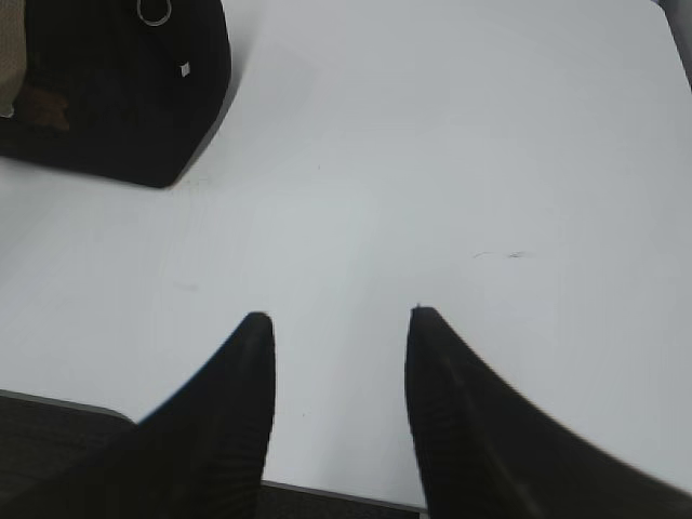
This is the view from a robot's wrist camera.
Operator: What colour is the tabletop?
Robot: White
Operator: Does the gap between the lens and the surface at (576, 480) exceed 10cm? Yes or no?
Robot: No
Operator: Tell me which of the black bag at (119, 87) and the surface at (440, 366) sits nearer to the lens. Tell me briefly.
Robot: The surface at (440, 366) is the nearer one.
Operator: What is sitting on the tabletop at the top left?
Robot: A black bag-like item with a metal ring is on the tabletop.
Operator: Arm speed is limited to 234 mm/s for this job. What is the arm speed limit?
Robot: The arm speed limit is 234 mm/s.
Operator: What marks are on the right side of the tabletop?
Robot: Small dark scuffs
